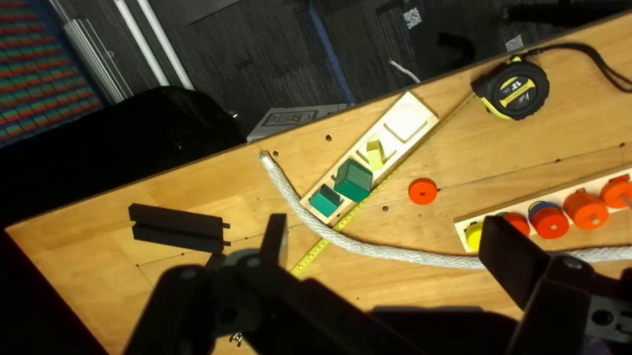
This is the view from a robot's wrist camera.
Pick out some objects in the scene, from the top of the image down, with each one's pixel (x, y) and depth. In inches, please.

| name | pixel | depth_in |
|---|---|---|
| black plastic part | [488, 86] | 15.5 |
| yellow black tape measure | [518, 88] | 15.2 |
| wooden peg board | [408, 121] | 17.8 |
| small yellow block | [374, 154] | 17.9 |
| white rope | [277, 176] | 20.1 |
| green wooden block | [353, 181] | 17.8 |
| wooden peg board | [593, 185] | 17.5 |
| orange wooden disc | [421, 191] | 19.1 |
| orange wooden disc | [612, 193] | 17.2 |
| green wooden block | [325, 200] | 19.4 |
| orange wooden disc | [587, 211] | 17.0 |
| orange wooden disc | [550, 223] | 17.6 |
| black plastic part | [193, 231] | 23.1 |

